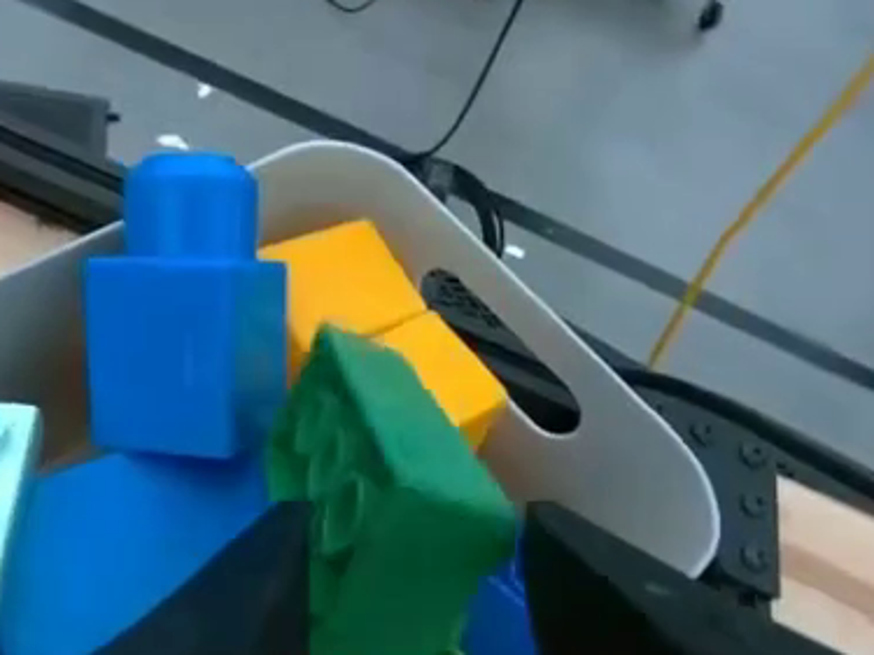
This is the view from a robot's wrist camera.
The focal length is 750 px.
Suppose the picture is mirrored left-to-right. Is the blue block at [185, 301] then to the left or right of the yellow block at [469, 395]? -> Right
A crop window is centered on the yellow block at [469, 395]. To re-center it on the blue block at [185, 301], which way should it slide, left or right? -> Left
